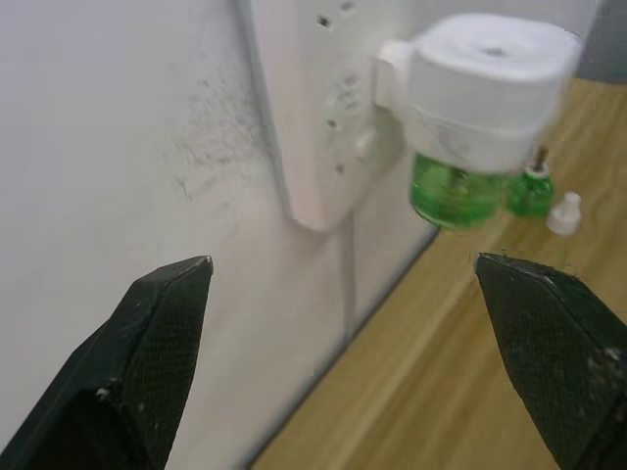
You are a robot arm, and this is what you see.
How long is the white cap in reality in metres?
=> 0.047
If I'm looking through this camera, how far away is the white cap in metres?
=> 0.393
